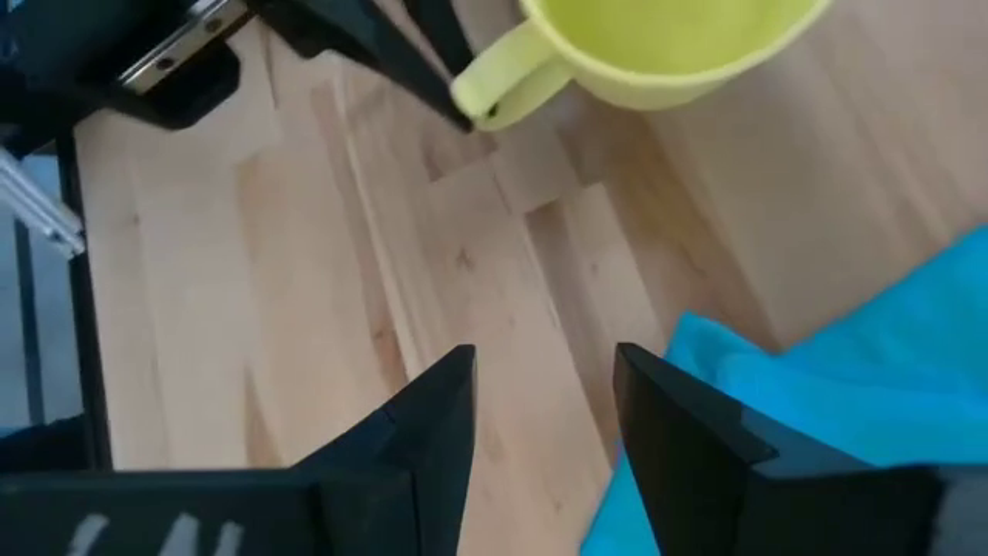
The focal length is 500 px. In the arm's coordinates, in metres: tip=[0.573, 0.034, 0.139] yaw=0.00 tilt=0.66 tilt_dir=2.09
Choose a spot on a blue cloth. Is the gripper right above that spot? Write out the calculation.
Blue cloth: pixel (876, 386)
Where the gripper would land: (629, 374)
Offset right in the image ≈ 0.095 m
Offset up in the image ≈ -0.005 m
Image right, in the arm's axes = (cos(yaw), sin(yaw)) = (cos(0.00), sin(0.00)) = (1.000, 0.000)
Image up, in the arm's axes = (-sin(yaw), cos(yaw)) = (0.000, 1.000)
Move = offset right · image right + offset up · image up = 0.095 · (1.000, 0.000) + (-0.005) · (0.000, 1.000) = (0.095, -0.005) m
Goal = tip + move = (0.573, 0.034) + (0.095, -0.005) = (0.668, 0.029) m
Distance to move = √(0.095² + (-0.005)²) = 0.095 m
Lined up (within 0.02 m)? 0.095 ≥ 0.02, so no
